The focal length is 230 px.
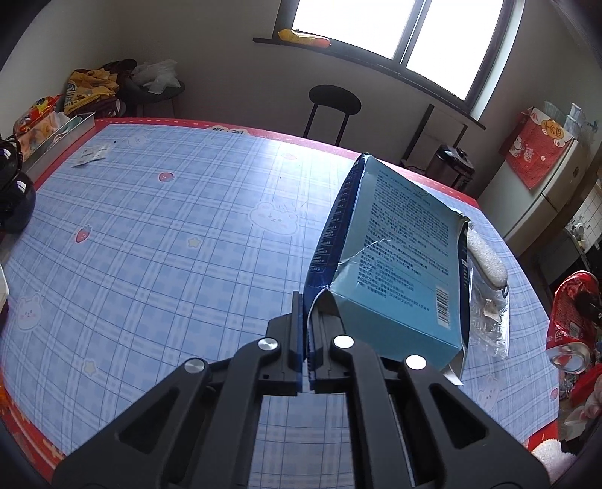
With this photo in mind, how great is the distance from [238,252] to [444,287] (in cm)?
21.3

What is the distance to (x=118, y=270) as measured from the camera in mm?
200

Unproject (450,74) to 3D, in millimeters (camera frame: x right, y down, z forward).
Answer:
(1008, -1126, 1008)

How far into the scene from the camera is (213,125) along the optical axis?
0.449 m

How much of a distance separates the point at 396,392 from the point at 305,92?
1262mm

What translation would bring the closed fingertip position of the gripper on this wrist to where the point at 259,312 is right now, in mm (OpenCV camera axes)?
(-41, 36, 89)

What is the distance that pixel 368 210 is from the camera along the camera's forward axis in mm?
148

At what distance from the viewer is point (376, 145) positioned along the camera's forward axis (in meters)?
1.306

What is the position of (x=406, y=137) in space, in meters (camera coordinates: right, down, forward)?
(0.667, -0.656, 1.254)

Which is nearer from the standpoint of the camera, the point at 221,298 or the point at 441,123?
the point at 221,298

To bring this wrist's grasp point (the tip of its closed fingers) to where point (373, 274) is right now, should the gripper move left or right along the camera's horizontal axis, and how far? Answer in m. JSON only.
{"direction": "right", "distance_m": 0.040}

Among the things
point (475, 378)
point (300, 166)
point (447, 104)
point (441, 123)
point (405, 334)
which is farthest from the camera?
point (441, 123)

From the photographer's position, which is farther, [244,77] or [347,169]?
[244,77]

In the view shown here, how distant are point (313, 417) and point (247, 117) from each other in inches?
50.46

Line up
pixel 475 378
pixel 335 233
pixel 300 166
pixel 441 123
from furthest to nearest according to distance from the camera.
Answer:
pixel 441 123 → pixel 300 166 → pixel 475 378 → pixel 335 233

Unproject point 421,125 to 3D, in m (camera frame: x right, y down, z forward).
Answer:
(0.749, -0.719, 1.175)

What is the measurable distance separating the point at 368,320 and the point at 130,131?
589 mm

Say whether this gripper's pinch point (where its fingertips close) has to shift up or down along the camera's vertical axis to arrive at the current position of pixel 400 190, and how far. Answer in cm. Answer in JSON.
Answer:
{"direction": "up", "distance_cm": 7.7}

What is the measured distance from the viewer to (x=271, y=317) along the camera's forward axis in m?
0.219

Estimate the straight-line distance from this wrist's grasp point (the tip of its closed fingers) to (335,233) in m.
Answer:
0.045

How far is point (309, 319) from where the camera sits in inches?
3.67

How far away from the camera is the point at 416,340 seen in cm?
11.6

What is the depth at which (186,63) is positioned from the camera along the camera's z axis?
794mm

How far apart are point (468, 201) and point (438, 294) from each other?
563 millimetres

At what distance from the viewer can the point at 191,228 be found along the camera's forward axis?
0.862 feet

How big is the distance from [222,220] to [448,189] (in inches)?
22.69

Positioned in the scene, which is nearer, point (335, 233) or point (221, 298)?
point (335, 233)
